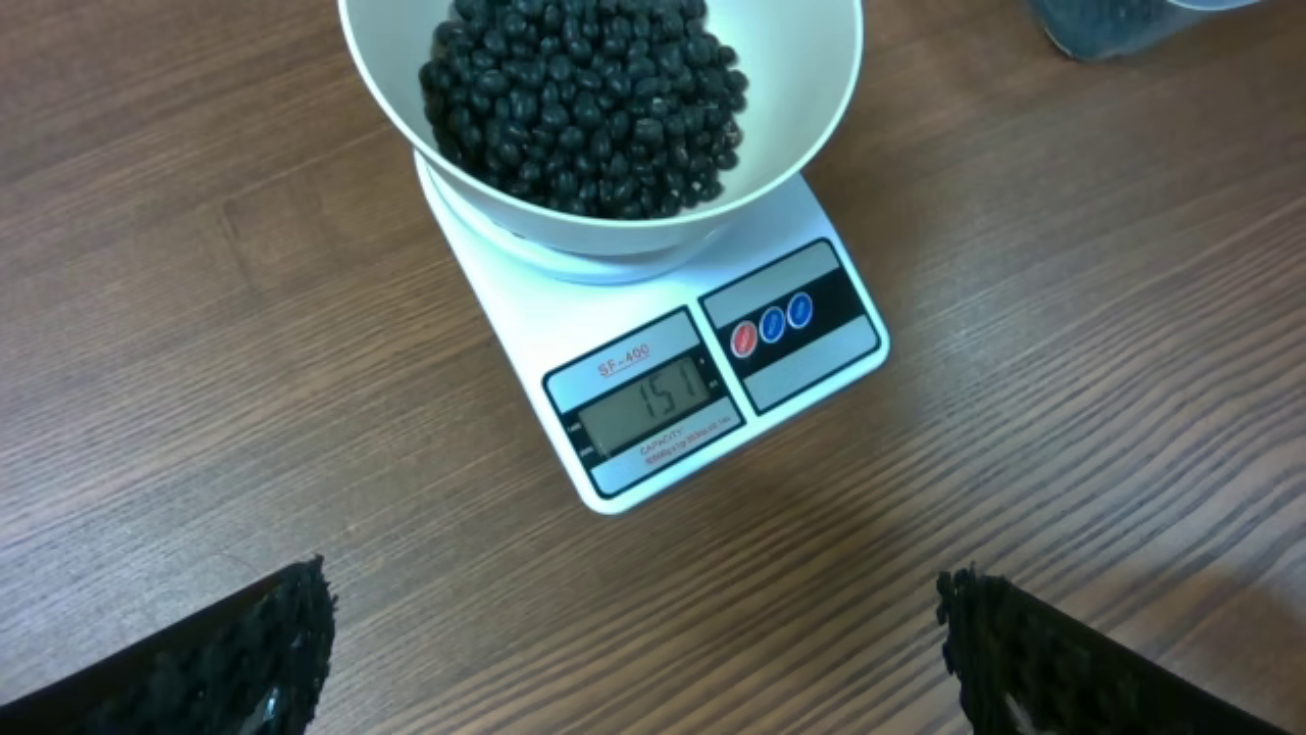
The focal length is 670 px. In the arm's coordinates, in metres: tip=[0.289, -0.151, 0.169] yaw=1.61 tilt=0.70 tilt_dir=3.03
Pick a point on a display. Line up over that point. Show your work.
Display: at (668, 390)
Spot straight below the gripper: (597, 555)
Error right in the image ~ 0.026 m
Error up in the image ~ 0.065 m
Image right, in the arm's axes = (cos(yaw), sin(yaw)) = (cos(1.61), sin(1.61)) = (-0.039, 0.999)
Image up, in the arm's axes = (-sin(yaw), cos(yaw)) = (-0.999, -0.039)
Move = error right * image right + error up * image up = 0.026 * (-0.039, 0.999) + 0.065 * (-0.999, -0.039) = (-0.066, 0.023) m
New position = tip + move = (0.289, -0.151) + (-0.066, 0.023) = (0.223, -0.128) m
Distance to move = sqrt((-0.066)**2 + 0.023**2) = 0.070 m
Lined up before moving (within 0.02 m)? 0.070 >= 0.02, so no
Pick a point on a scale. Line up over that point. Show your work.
Scale: at (678, 346)
Spot straight below the gripper: (597, 555)
Error right in the image ~ 0.029 m
Error up in the image ~ 0.084 m
Image right, in the arm's axes = (cos(yaw), sin(yaw)) = (cos(1.61), sin(1.61)) = (-0.039, 0.999)
Image up, in the arm's axes = (-sin(yaw), cos(yaw)) = (-0.999, -0.039)
Move = error right * image right + error up * image up = 0.029 * (-0.039, 0.999) + 0.084 * (-0.999, -0.039) = (-0.085, 0.026) m
New position = tip + move = (0.289, -0.151) + (-0.085, 0.026) = (0.204, -0.125) m
Distance to move = sqrt((-0.085)**2 + 0.026**2) = 0.089 m
Lined up before moving (within 0.02 m)? 0.089 >= 0.02, so no
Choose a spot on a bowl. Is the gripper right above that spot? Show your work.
Bowl: at (796, 39)
Spot straight below the gripper: (597, 555)
Error right in the image ~ 0.068 m
Error up in the image ~ 0.191 m
Image right, in the arm's axes = (cos(yaw), sin(yaw)) = (cos(1.61), sin(1.61)) = (-0.039, 0.999)
Image up, in the arm's axes = (-sin(yaw), cos(yaw)) = (-0.999, -0.039)
Move = error right * image right + error up * image up = 0.068 * (-0.039, 0.999) + 0.191 * (-0.999, -0.039) = (-0.193, 0.060) m
New position = tip + move = (0.289, -0.151) + (-0.193, 0.060) = (0.096, -0.091) m
Distance to move = sqrt((-0.193)**2 + 0.060**2) = 0.202 m
Lined up (within 0.02 m)? 0.202 >= 0.02, so no
